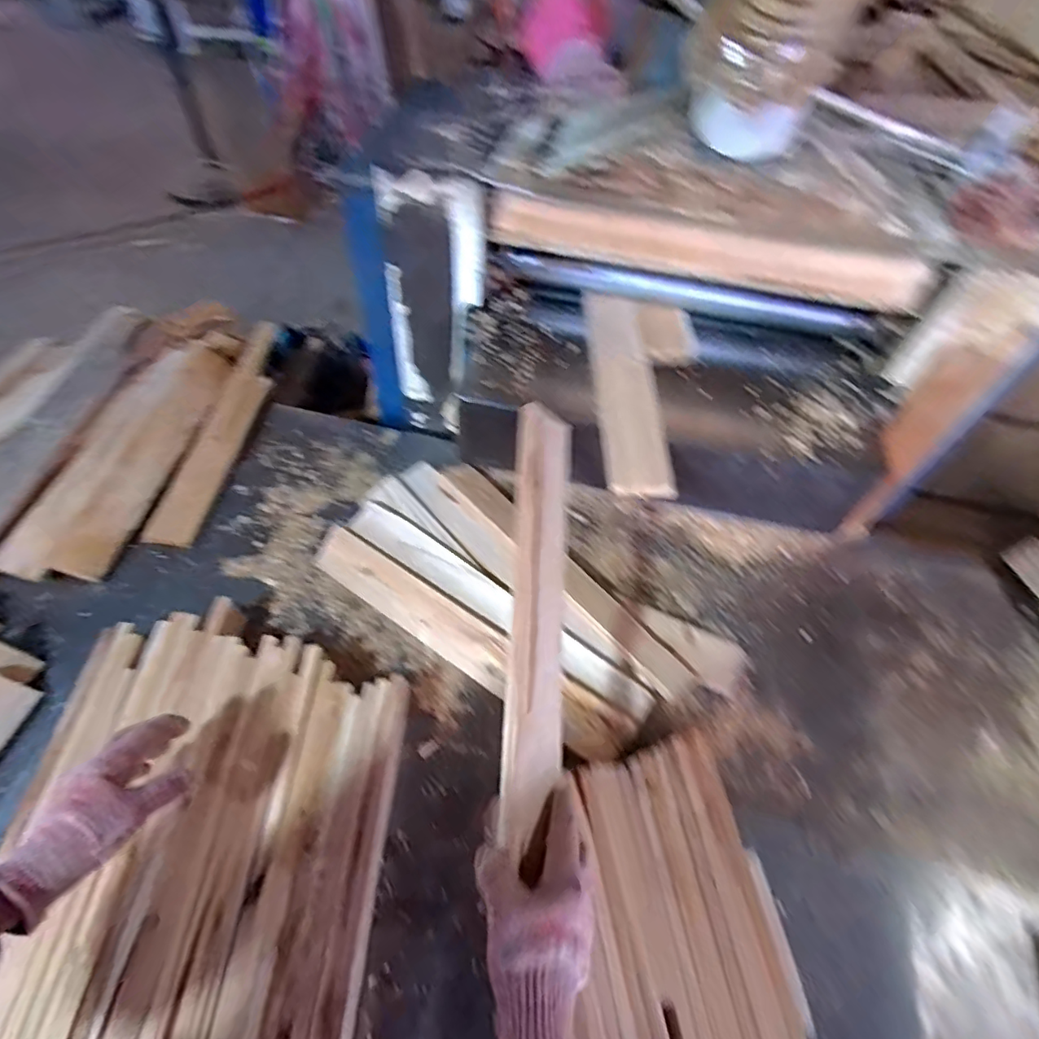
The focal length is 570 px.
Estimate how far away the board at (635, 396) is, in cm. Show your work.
Edge pixels: (612, 297), (643, 497)
True size ≈ 25.4 cm
Size in the image = √((643 − 612)² + (497 − 297)²) = 202 px
Depth = focal length × true size / size in the image = 570 × 25.4 / 202 = 71.7 cm
